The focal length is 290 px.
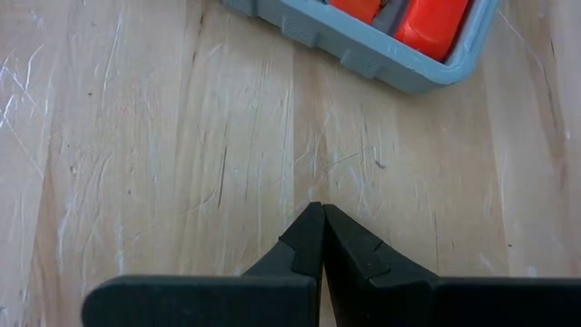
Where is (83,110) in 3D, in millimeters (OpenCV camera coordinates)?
(-74, -20, 104)

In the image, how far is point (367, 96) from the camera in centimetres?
11.9

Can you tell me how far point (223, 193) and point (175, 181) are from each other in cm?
1.7

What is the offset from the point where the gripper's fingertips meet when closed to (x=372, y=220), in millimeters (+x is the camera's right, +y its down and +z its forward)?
(20, 1, 1)

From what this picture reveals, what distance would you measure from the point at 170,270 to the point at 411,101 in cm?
11.2

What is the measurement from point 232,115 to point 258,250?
5.0 centimetres

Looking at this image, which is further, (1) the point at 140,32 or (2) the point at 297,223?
(1) the point at 140,32

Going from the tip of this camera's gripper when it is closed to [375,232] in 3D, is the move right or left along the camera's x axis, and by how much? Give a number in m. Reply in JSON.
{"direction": "right", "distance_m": 0.021}

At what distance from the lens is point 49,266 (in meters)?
0.094

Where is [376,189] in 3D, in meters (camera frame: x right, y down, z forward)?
(0.032, 0.009, 0.113)

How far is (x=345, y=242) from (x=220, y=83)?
76 mm

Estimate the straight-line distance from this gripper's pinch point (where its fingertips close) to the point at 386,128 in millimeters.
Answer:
45

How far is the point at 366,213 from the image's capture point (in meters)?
0.111

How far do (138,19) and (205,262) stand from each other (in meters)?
0.095

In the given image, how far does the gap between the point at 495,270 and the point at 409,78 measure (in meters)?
0.081

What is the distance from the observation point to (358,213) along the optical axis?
0.110 m

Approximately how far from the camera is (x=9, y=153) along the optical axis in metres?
0.098

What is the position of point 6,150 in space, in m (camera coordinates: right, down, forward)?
(-0.097, -0.006, 0.098)

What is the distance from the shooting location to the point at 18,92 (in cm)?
10.2

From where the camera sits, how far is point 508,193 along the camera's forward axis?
0.395ft

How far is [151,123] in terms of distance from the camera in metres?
0.106

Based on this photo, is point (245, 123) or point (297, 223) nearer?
point (297, 223)

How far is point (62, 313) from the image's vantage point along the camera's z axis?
0.093 meters

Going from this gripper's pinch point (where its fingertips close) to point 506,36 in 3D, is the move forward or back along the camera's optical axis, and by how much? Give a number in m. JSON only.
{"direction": "forward", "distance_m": 0.025}

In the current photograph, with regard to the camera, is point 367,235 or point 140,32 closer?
point 367,235
